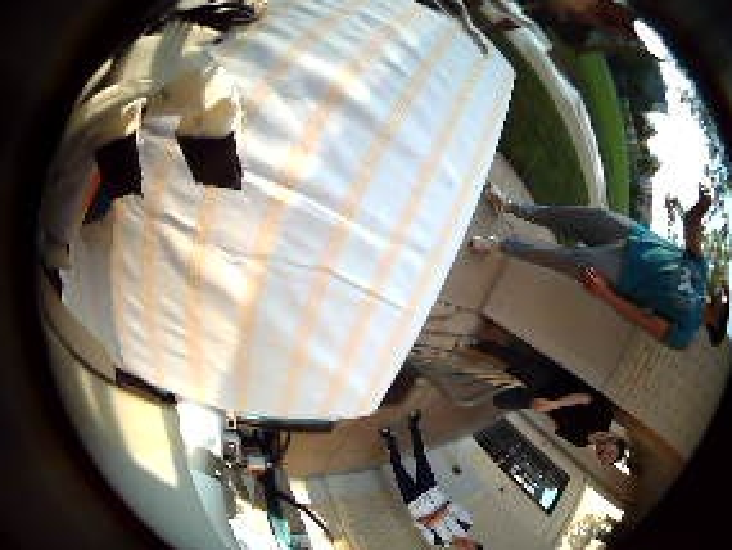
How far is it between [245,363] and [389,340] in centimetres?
18.8

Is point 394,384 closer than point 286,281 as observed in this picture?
No

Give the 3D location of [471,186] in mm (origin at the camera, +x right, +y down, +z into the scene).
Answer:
(142, -121, 223)

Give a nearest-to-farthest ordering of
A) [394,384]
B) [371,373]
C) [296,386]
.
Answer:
[296,386]
[371,373]
[394,384]

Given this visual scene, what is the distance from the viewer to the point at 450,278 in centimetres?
128.7

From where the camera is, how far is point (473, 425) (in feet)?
9.078

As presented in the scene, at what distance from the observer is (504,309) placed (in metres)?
1.355

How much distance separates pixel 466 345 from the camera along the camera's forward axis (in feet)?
5.398

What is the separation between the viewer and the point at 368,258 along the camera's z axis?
0.210m

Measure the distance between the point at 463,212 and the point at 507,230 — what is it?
5.096 feet

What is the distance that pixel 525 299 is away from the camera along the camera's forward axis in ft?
3.968

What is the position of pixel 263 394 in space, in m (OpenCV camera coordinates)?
(-0.144, 0.164, 0.226)

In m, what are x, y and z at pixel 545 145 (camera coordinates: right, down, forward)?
(1.762, -1.280, 1.137)

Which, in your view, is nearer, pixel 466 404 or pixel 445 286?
pixel 466 404

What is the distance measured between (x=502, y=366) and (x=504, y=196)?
1346 millimetres

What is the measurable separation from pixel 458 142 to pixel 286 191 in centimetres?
21.4

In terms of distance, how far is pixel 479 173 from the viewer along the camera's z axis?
0.220m

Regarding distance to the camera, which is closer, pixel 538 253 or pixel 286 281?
pixel 286 281

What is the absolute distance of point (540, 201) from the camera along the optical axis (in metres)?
1.372

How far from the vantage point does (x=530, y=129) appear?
1.033m

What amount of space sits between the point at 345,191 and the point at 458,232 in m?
0.161

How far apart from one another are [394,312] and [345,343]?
73 millimetres

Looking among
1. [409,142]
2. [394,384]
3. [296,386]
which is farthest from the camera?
[394,384]
